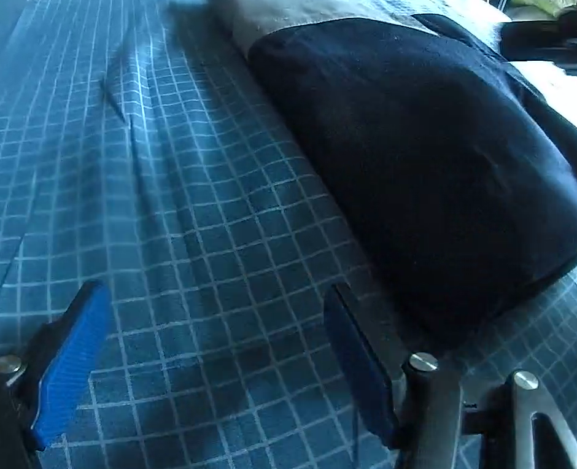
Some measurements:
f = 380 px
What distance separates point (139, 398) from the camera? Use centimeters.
The camera is 11.8 centimeters from point (139, 398).
